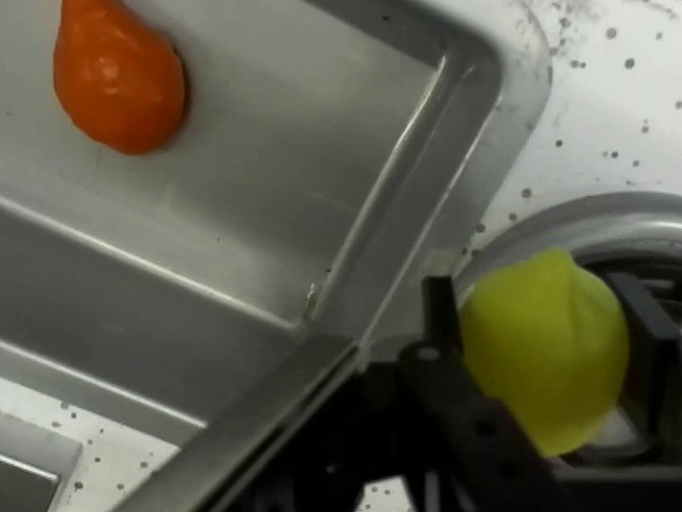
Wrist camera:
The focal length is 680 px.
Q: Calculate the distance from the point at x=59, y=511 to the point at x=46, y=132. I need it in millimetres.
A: 148
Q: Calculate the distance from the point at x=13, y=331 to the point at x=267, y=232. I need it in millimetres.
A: 101
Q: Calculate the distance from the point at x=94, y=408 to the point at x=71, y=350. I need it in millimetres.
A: 21
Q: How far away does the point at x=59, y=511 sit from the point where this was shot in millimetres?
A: 282
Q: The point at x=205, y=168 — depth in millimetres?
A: 289
